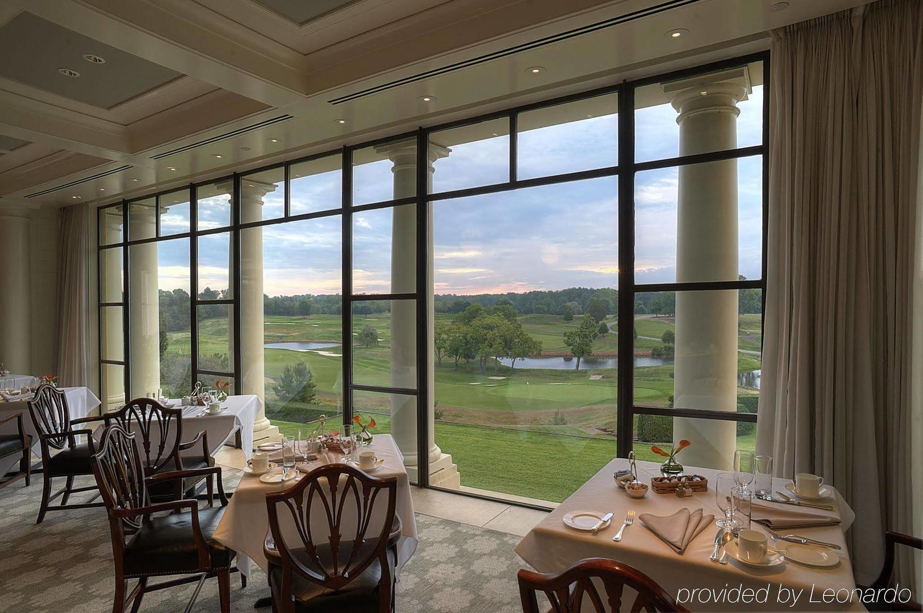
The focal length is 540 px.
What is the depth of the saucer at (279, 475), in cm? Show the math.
Endpoints: (260, 476), (298, 473)
Actual size ≈ 20.1 cm
Size in pixels = sqrt((298 - 260)^2 + (476 - 473)^2) = 38 px
Depth = focal length * actual size / size in pixels = 540 * 20.1 / 38 = 285.6 cm
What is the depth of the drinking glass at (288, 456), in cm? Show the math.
Endpoints: (285, 438), (286, 480)
Actual size ≈ 23.1 cm
Size in pixels = sqrt((286 - 285)^2 + (480 - 438)^2) = 42 px
Depth = focal length * actual size / size in pixels = 540 * 23.1 / 42 = 297.0 cm
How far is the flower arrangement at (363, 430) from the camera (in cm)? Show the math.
Endpoints: (361, 416), (361, 444)
Actual size ≈ 17.3 cm
Size in pixels = 444 - 416 = 28 px
Depth = focal length * actual size / size in pixels = 540 * 17.3 / 28 = 333.6 cm
